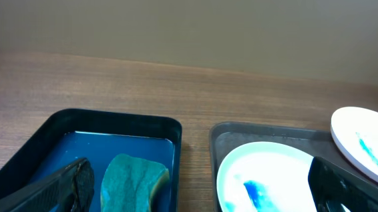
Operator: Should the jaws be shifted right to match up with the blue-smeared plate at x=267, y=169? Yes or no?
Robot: Yes
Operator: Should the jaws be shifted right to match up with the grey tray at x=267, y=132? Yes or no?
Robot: Yes
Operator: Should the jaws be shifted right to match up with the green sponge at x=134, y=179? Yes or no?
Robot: No
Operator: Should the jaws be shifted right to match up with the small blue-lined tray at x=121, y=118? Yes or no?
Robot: No
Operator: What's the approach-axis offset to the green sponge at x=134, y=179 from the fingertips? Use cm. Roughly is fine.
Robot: 11 cm
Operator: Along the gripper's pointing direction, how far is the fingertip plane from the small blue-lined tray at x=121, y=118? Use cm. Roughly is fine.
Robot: 21 cm
